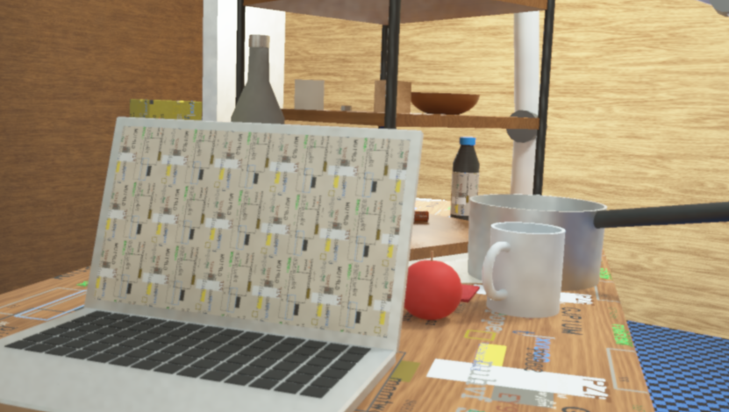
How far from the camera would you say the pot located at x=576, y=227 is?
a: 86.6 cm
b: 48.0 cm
a
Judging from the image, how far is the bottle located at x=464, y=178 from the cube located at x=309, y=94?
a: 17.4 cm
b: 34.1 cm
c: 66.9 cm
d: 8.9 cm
b
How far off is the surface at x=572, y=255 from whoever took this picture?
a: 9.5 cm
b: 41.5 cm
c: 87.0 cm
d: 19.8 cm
c
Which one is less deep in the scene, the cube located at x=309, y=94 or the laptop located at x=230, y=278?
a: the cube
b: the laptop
b
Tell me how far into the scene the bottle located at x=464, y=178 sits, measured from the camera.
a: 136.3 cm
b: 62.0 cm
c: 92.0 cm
a
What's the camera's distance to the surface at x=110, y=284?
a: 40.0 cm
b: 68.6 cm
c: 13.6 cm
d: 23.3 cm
b
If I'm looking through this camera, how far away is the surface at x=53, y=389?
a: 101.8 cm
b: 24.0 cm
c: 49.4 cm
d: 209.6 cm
c
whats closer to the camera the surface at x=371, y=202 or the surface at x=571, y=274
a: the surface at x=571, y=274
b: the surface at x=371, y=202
b
